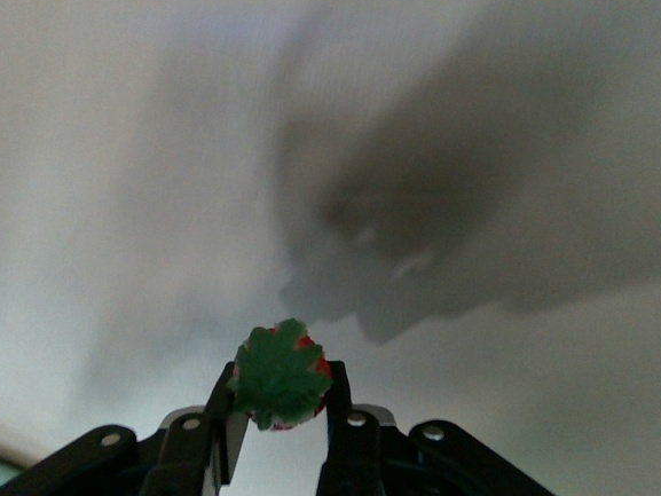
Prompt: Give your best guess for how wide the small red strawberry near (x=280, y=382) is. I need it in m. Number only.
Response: 0.030

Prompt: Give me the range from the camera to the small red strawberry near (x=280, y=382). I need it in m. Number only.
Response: 0.133

